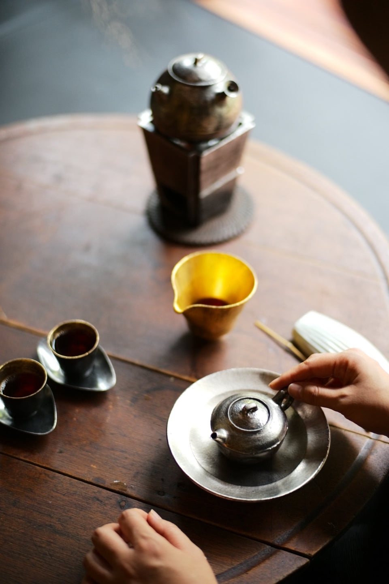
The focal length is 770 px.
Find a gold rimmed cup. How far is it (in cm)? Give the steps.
Position in the image: (74, 346)
Endpoints: (69, 320), (80, 377)
Apparent span = √((80 − 69)² + (377 − 320)²) = 58 px
Real span ≈ 6.1 cm
Depth = focal length × real span ÷ apparent span = 770 × 6.1 ÷ 58 = 81.0 cm
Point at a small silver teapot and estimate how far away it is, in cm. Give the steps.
Position in the image: (195, 99)
Endpoints: (150, 105), (241, 95)
Apparent span = √((241 − 150)² + (105 − 95)²) = 92 px
Real span ≈ 10.7 cm
Depth = focal length × real span ÷ apparent span = 770 × 10.7 ÷ 92 = 89.6 cm
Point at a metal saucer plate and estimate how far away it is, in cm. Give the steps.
Position in the image: (236, 475)
Endpoints: (168, 420), (323, 463)
Apparent span = √((323 − 168)² + (463 − 420)²) = 161 px
Real span ≈ 15.8 cm
Depth = focal length × real span ÷ apparent span = 770 × 15.8 ÷ 161 = 75.6 cm
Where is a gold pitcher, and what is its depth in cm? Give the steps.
Position in the image: (211, 291)
Endpoints: (198, 335), (223, 253)
Apparent span = √((223 − 198)² + (335 − 253)²) = 86 px
Real span ≈ 9.6 cm
Depth = focal length × real span ÷ apparent span = 770 × 9.6 ÷ 86 = 86.0 cm
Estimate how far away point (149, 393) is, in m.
0.81
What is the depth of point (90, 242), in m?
0.98
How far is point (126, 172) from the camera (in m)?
1.08
